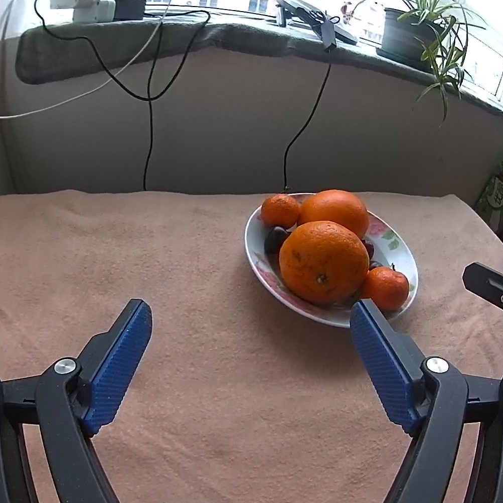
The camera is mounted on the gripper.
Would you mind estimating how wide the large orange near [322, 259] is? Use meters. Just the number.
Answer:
0.070
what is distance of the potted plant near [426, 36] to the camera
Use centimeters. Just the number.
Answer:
46.6
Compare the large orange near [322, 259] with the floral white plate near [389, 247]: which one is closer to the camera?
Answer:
large orange
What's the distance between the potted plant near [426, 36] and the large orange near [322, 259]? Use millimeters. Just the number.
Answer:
551
